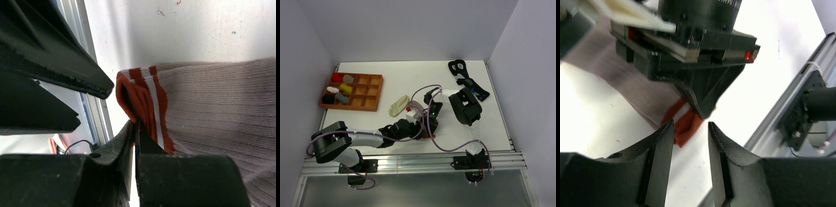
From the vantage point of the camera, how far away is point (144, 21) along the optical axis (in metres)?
0.120

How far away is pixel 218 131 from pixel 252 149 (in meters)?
0.018

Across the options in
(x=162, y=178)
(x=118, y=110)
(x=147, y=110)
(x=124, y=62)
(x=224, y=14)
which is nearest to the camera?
(x=162, y=178)

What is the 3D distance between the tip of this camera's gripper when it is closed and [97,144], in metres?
0.198

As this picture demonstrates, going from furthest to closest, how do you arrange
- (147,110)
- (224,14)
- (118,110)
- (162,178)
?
(118,110) → (147,110) → (224,14) → (162,178)

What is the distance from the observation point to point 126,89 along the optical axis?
0.130 metres

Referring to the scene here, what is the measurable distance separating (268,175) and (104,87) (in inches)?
3.78

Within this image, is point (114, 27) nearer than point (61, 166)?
No

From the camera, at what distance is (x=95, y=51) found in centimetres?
19.5

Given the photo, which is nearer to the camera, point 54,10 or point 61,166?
point 61,166

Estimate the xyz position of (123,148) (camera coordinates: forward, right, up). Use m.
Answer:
(0.086, -0.009, -0.023)

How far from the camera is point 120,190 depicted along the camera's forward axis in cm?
6.1

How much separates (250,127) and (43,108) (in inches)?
4.46

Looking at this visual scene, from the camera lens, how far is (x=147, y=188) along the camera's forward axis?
30 millimetres

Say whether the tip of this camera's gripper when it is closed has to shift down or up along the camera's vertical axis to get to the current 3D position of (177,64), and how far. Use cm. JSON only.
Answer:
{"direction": "up", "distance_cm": 4.3}

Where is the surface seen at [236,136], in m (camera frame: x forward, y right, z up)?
(0.092, 0.052, -0.019)

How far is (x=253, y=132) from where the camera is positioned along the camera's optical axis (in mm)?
84

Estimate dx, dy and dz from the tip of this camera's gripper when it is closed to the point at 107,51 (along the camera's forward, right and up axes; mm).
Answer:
(25, -30, 71)

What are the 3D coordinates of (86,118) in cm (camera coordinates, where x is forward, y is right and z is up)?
(30.3, -9.8, -2.9)

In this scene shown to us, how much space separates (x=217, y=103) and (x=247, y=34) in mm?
36

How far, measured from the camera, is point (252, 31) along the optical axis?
73 mm

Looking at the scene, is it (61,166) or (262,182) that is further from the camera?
(262,182)

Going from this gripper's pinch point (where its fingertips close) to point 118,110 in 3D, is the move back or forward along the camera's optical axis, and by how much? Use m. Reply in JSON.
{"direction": "forward", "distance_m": 0.054}

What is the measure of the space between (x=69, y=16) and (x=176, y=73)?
179 mm

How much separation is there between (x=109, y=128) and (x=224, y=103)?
187 millimetres

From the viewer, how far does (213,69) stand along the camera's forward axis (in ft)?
0.298

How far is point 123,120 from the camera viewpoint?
20.3 cm
